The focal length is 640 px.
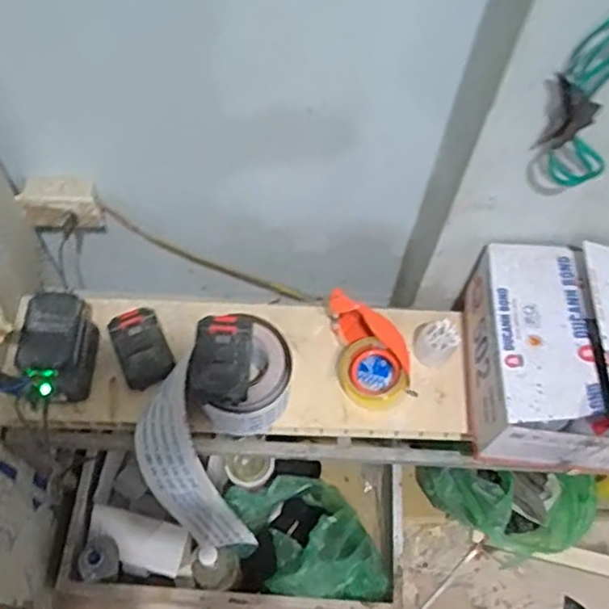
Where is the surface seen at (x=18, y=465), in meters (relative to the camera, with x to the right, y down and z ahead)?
(-0.456, 0.256, 1.023)

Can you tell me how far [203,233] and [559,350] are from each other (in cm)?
61.3

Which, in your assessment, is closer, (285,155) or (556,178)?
(556,178)

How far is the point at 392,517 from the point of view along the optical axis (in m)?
1.237

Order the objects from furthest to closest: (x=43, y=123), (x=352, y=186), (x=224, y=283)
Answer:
1. (x=224, y=283)
2. (x=352, y=186)
3. (x=43, y=123)

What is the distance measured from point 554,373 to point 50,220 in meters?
0.768

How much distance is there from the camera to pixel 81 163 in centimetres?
98.9

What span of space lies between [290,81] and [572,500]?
97.2cm

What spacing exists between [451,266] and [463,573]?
716mm

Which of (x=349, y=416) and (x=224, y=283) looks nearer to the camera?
(x=349, y=416)

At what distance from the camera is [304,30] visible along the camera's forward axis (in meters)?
0.779

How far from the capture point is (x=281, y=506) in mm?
1348

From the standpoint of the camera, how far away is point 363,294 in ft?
4.140

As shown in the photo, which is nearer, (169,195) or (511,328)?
(511,328)

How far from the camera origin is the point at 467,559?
53.14 inches

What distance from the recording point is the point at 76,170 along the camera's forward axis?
99.5 centimetres

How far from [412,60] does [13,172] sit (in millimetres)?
618

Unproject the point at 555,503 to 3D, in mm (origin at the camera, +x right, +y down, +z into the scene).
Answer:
(504, 400, 1291)

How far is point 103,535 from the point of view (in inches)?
47.80

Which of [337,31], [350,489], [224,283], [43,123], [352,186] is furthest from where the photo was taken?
[350,489]

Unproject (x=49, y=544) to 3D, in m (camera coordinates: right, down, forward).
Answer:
(-0.464, 0.437, 1.170)

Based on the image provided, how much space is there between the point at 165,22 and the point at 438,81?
35.0 cm

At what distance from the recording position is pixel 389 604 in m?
1.170
